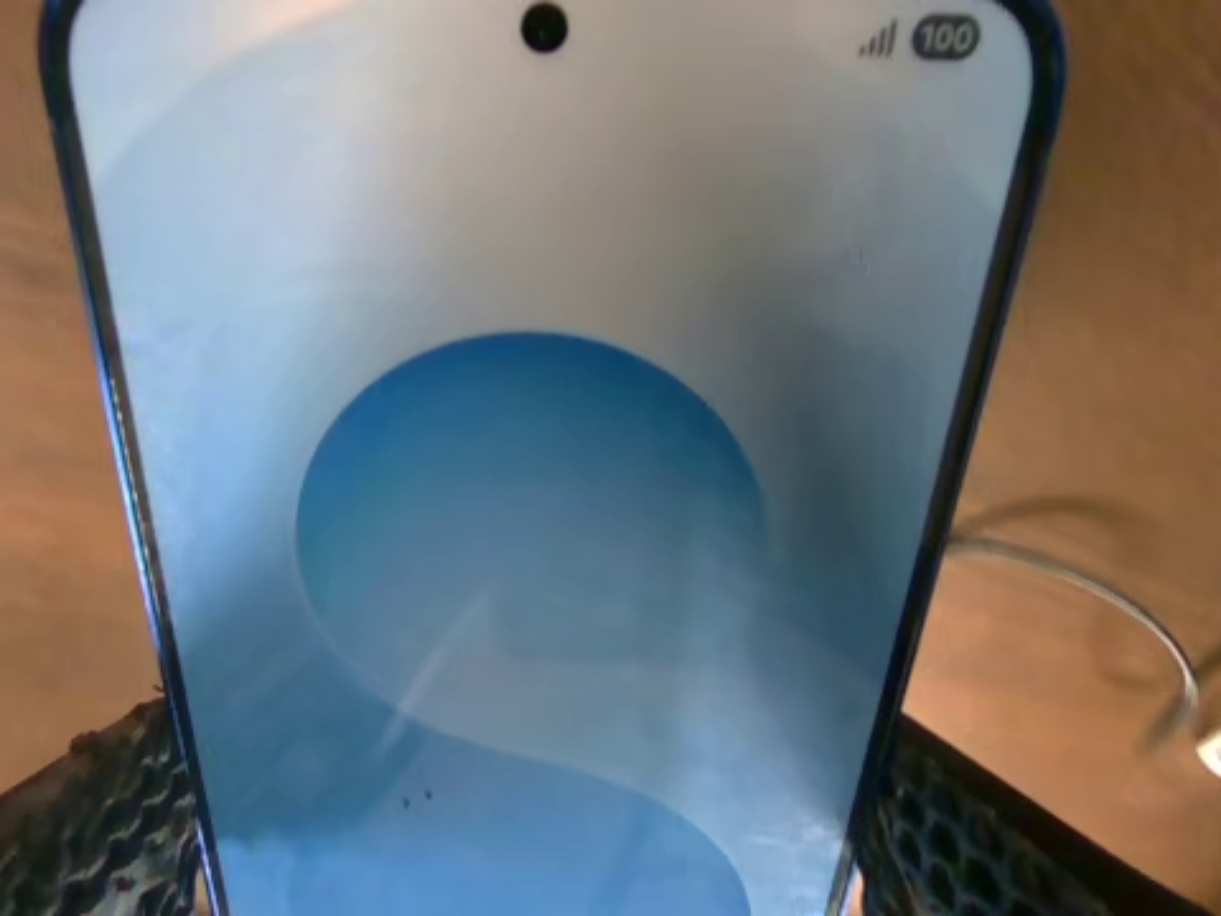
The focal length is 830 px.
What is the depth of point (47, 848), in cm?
7.0
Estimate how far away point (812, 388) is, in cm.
7.3
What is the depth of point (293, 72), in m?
0.065
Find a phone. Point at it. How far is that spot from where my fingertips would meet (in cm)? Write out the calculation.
Where the fingertips would meet: at (537, 752), depth ≈ 9.5 cm
Phone: at (548, 265), depth ≈ 7.0 cm
Ahead = object depth − fingertip depth = 7.0 − 9.5 = -2.5 cm
Right of the fingertips ≈ 0.1 cm
Down from the fingertips ≈ -5.0 cm
Total distance = √(ahead² + right² + down²) = √((-2.5)² + 0.1² + (-5.0)²) = 5.6 cm
